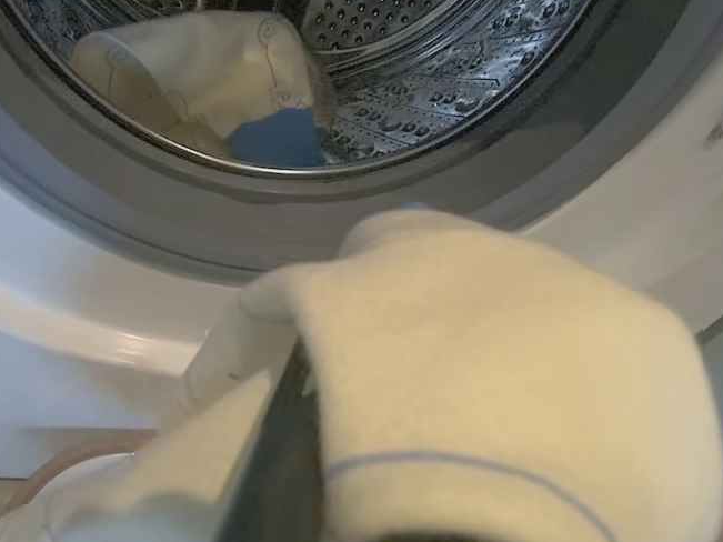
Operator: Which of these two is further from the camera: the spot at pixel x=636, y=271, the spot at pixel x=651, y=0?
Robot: the spot at pixel x=636, y=271
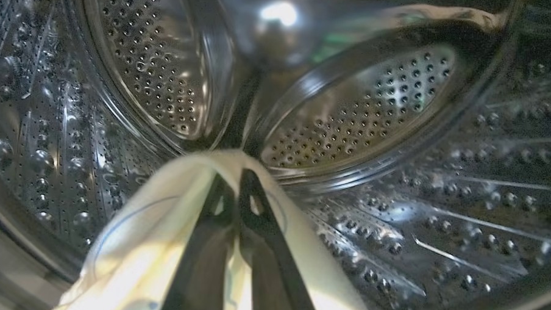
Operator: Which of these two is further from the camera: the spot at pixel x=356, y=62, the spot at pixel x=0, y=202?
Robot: the spot at pixel x=356, y=62
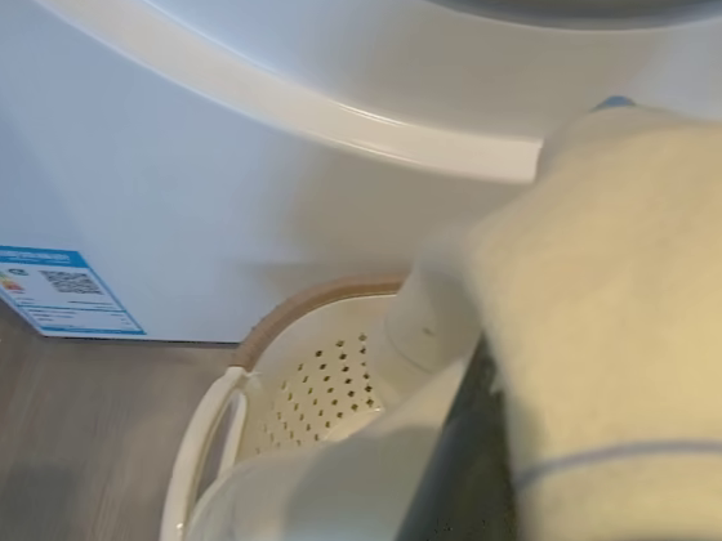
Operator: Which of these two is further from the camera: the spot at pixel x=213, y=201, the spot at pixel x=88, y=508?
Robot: the spot at pixel x=88, y=508
